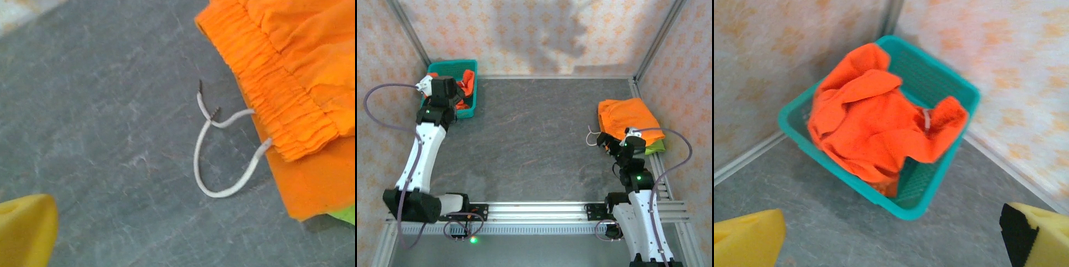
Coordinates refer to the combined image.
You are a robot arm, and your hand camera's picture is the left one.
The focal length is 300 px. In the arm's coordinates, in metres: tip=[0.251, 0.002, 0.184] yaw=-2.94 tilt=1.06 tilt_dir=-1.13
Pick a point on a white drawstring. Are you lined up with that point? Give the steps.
White drawstring: pixel (222, 194)
Spot straight below the gripper: (300, 251)
Error right in the picture ≈ -0.060 m
Error up in the picture ≈ 0.048 m
Picture right, in the arm's axes = (cos(yaw), sin(yaw)) = (cos(-2.94), sin(-2.94)) = (-0.980, -0.200)
Picture up, in the arm's axes = (-sin(yaw), cos(yaw)) = (0.200, -0.980)
Move = error right · picture right + error up · picture up = -0.060 · (-0.980, -0.200) + 0.048 · (0.200, -0.980) = (0.068, -0.035) m
Goal = tip + move = (0.251, 0.002) + (0.068, -0.035) = (0.319, -0.033) m
Distance to move = √(0.068² + (-0.035)²) = 0.076 m
Lined up (within 0.02 m)? 0.076 ≥ 0.02, so no
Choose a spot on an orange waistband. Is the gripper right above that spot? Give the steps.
Orange waistband: pixel (276, 90)
Spot straight below the gripper: (300, 251)
Error right in the picture ≈ 0.009 m (as if seen from straight overhead; perspective puts the point's pixel left of the landing spot)
Error up in the picture ≈ 0.100 m
Picture right, in the arm's axes = (cos(yaw), sin(yaw)) = (cos(-2.94), sin(-2.94)) = (-0.980, -0.200)
Picture up, in the arm's axes = (-sin(yaw), cos(yaw)) = (0.200, -0.980)
Move = error right · picture right + error up · picture up = 0.009 · (-0.980, -0.200) + 0.100 · (0.200, -0.980) = (0.011, -0.100) m
Goal = tip + move = (0.251, 0.002) + (0.011, -0.100) = (0.262, -0.098) m
Distance to move = √(0.011² + (-0.100)²) = 0.101 m
Lined up (within 0.02 m)? 0.101 ≥ 0.02, so no
